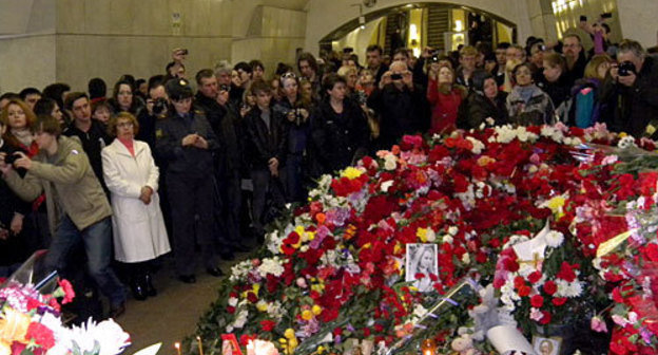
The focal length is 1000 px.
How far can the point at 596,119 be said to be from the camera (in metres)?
8.26

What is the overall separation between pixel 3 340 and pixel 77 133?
196 inches

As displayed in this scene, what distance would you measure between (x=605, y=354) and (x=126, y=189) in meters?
4.06

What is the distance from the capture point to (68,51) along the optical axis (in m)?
11.5

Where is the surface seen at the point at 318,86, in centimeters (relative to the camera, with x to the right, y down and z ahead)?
(-12, -107, 1177)

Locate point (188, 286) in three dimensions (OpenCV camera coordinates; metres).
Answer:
(-1.09, 0.85, 7.77)

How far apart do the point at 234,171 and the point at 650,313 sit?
20.1ft

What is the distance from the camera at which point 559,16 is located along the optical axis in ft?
53.9

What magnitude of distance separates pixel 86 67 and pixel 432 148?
271 inches

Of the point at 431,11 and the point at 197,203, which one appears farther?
the point at 431,11

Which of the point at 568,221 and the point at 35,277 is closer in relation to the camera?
the point at 35,277

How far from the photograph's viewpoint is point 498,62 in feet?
39.7

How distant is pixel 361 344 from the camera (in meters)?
4.61

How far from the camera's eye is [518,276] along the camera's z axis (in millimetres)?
4207

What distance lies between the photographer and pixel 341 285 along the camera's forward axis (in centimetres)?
505

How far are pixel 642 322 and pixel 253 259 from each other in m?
3.02

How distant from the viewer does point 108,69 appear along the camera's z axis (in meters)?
12.3

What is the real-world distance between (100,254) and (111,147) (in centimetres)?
89

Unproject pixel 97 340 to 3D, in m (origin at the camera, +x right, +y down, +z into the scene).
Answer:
(-0.59, 0.42, 2.55)

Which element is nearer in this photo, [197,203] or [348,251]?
[348,251]

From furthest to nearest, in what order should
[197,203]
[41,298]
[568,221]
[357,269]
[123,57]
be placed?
1. [123,57]
2. [197,203]
3. [357,269]
4. [568,221]
5. [41,298]

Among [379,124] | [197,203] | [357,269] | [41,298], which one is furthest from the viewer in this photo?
[379,124]

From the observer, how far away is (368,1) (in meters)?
22.5
